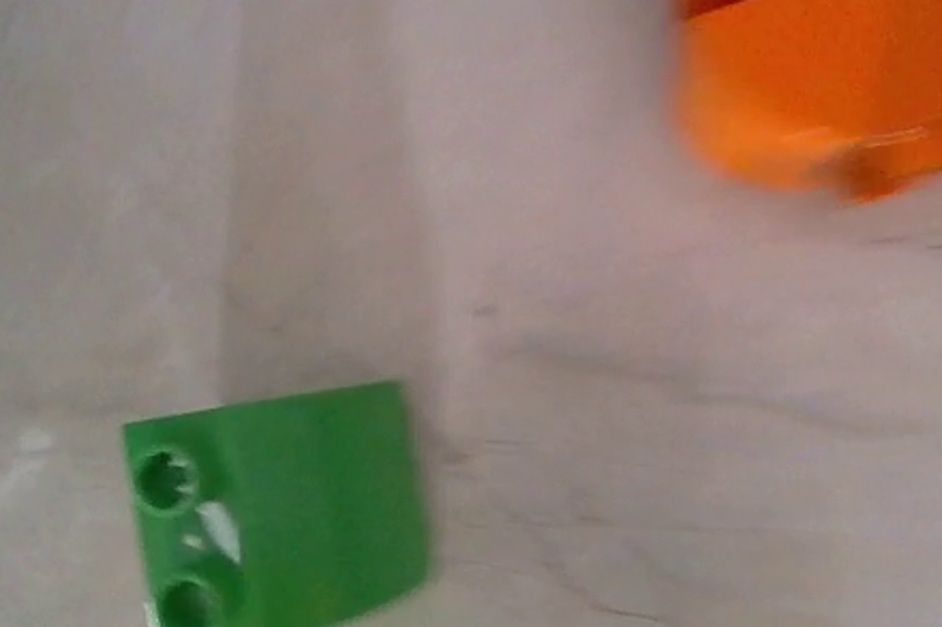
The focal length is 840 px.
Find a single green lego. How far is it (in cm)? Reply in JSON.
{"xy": [277, 516], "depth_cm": 10.9}
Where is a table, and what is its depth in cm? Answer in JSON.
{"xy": [703, 407], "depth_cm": 12.5}
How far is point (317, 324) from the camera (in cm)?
13.4
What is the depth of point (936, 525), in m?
0.12
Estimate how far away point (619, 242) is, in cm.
12.6
